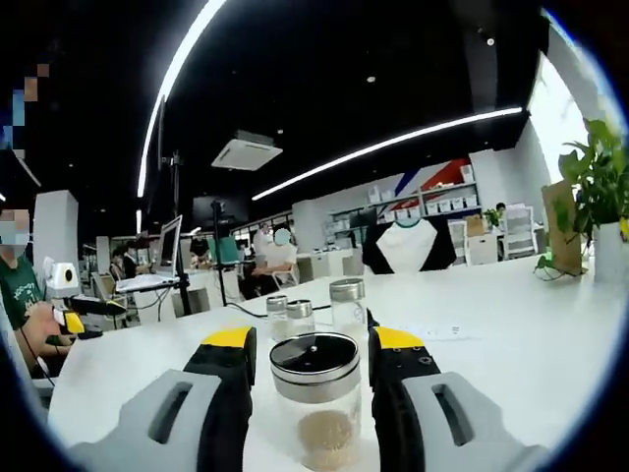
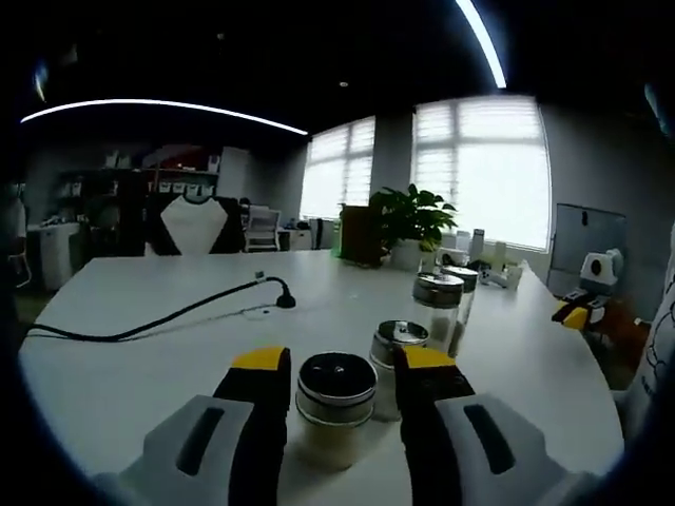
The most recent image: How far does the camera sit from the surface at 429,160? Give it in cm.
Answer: 249 centimeters.
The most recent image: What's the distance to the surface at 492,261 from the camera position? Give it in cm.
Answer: 97 centimeters.
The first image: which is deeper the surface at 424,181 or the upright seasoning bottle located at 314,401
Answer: The surface at 424,181.
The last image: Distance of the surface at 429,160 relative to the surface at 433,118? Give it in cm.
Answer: 64 centimeters.
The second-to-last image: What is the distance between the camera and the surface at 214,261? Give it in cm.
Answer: 188 centimeters.
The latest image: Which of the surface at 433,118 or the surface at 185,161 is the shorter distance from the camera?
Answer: The surface at 433,118.
